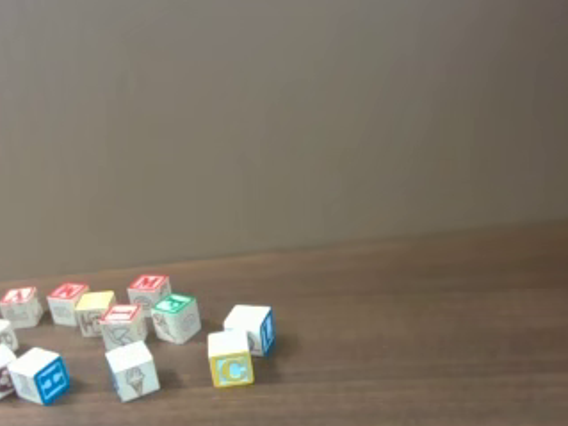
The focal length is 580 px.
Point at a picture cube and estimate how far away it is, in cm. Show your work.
Pixel: (130, 359)
Endpoints: (124, 345), (141, 396)
Size in pixels = sqrt((141 - 124)^2 + (396 - 345)^2) = 54 px
Physical size: about 4.0 cm
Distance from the camera = focal length * physical size / size in pixels = 580 * 4.0 / 54 = 43.0 cm
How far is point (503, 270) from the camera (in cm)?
51.8
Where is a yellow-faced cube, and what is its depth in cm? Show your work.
Pixel: (230, 355)
Endpoints: (226, 330), (233, 385)
Size in pixels = sqrt((233 - 226)^2 + (385 - 330)^2) = 55 px
Physical size: about 4.1 cm
Distance from the camera = focal length * physical size / size in pixels = 580 * 4.1 / 55 = 43.2 cm
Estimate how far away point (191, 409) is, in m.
0.412
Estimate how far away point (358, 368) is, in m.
0.423
